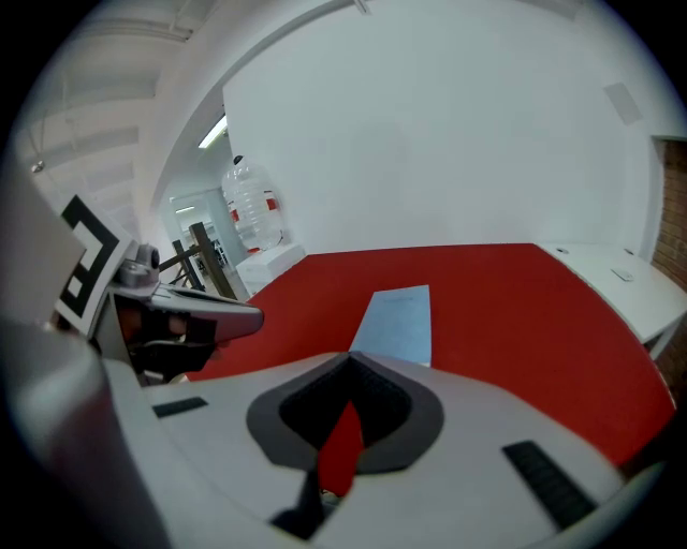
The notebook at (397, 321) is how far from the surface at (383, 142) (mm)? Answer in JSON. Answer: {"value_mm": 682}
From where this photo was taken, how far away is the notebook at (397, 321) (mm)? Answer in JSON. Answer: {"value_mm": 334}
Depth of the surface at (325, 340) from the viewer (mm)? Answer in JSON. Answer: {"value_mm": 343}
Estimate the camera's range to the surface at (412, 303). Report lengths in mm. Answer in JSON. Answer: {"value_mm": 370}
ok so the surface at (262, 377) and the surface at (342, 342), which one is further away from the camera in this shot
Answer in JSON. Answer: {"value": "surface at (342, 342)"}
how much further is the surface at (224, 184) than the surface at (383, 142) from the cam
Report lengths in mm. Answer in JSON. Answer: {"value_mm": 101}
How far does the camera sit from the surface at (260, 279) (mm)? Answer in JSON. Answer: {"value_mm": 787}
